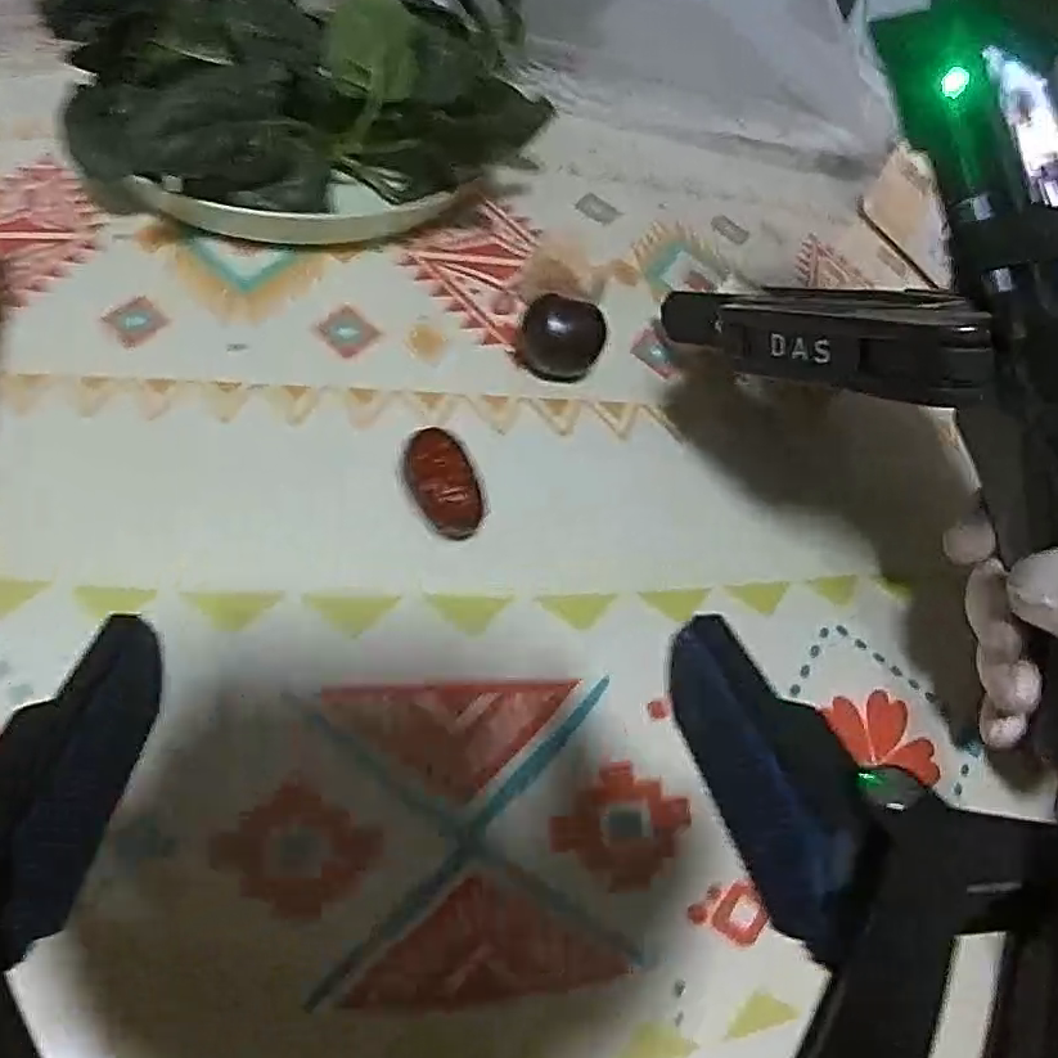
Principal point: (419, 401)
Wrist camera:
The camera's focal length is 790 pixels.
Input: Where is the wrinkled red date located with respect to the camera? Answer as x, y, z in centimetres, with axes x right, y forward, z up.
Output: (0.8, 20.9, -1.9)
